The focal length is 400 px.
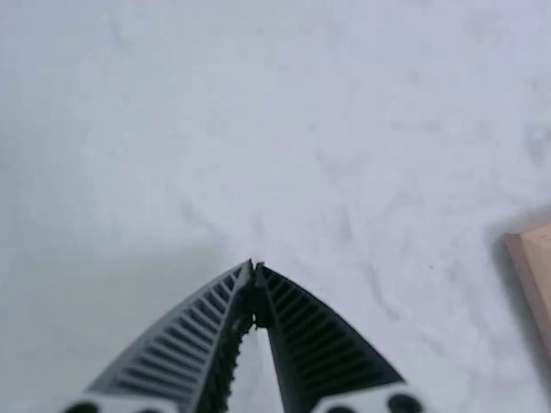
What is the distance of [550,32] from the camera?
0.446 feet

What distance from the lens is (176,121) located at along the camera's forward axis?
0.450 ft

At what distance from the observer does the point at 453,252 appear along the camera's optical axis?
136 millimetres

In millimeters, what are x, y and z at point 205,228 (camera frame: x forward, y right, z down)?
(137, -24, 7)

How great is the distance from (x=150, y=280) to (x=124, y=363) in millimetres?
52

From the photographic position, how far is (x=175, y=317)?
100 millimetres

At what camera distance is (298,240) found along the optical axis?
137mm

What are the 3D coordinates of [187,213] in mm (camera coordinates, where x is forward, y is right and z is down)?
(137, -30, 2)

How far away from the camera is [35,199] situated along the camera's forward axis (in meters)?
0.14

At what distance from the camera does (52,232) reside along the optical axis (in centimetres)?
13.8

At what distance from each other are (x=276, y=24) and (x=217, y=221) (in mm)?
71

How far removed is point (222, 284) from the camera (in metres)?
0.11

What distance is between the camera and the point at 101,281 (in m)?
0.14

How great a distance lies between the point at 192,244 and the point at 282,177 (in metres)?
0.04

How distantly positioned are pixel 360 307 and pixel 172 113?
0.09m

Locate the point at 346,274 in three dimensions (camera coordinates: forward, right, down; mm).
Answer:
(136, 24, 23)

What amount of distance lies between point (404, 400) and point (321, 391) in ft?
0.05
